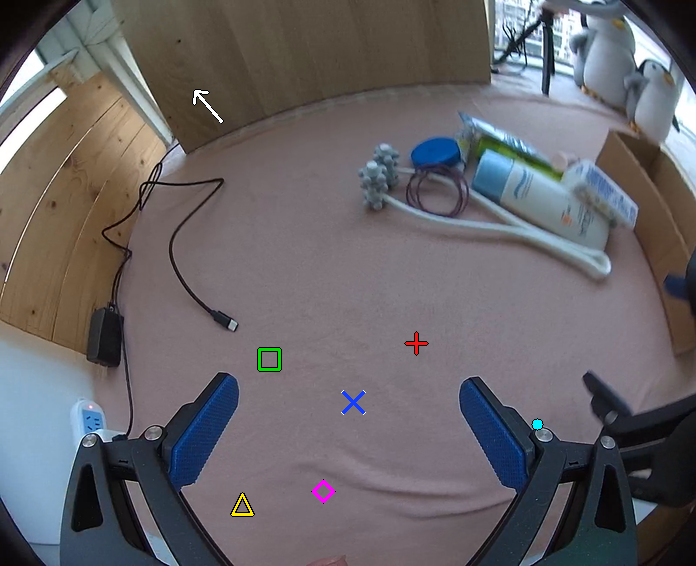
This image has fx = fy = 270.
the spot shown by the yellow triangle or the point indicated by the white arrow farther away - The point indicated by the white arrow
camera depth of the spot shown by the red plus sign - 18.0 cm
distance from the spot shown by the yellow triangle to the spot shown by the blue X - 13.2 cm
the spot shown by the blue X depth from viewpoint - 17.4 cm
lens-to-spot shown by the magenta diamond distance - 15.2 cm
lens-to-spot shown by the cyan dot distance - 13.8 cm
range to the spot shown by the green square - 19.8 cm
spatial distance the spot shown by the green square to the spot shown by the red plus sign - 11.2 cm
